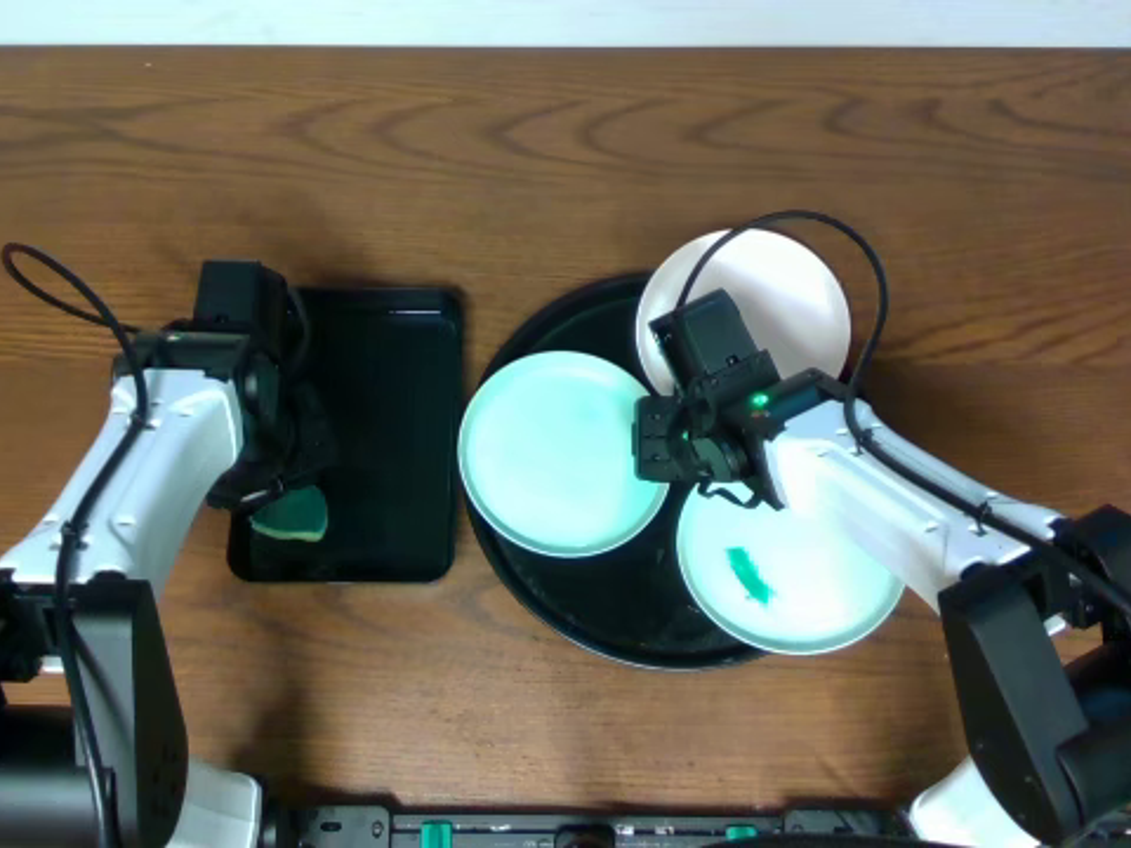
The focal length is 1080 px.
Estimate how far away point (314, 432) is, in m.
0.80
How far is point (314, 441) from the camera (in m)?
0.80
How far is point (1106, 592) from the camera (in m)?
0.49
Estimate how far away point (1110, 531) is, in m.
0.47
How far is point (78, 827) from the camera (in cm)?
44.2
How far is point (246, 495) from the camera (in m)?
0.79
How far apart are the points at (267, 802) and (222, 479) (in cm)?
23.0
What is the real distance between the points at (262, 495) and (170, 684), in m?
0.33
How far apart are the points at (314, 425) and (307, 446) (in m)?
0.02
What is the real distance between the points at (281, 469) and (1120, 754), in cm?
54.7
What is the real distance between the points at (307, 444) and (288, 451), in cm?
2.5
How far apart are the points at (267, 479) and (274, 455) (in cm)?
4.0
